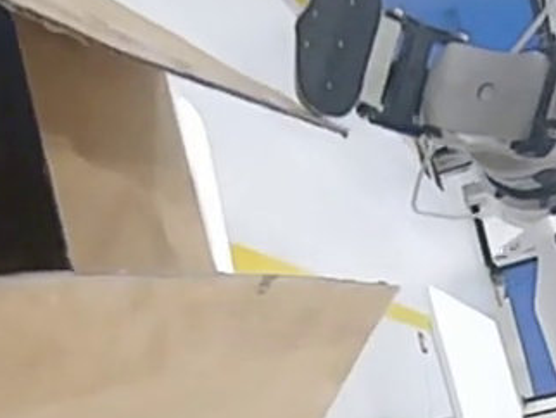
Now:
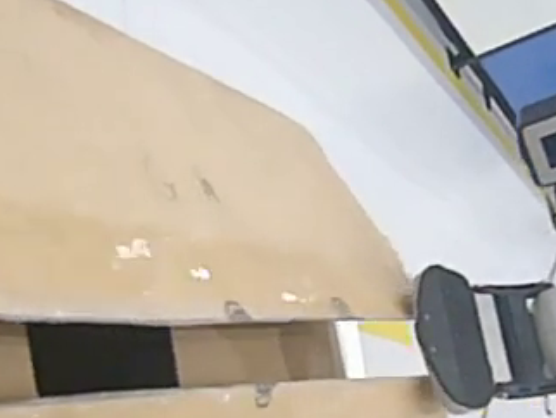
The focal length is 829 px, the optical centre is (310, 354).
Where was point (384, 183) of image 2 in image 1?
[255, 127]
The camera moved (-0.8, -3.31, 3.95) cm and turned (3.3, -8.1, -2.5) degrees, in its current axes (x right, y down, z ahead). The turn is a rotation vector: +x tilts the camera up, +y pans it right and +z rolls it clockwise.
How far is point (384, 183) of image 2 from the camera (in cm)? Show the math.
Same point in image 1: (255, 127)
Lens distortion: small
With the camera's turn undone = (255, 127) rotated by (-3.3, 8.1, 2.5) degrees = (381, 178)
Parallax in y = 178 - 183 = -5 px, too small to triangulate
Depth by eye ≈ 295.7 cm
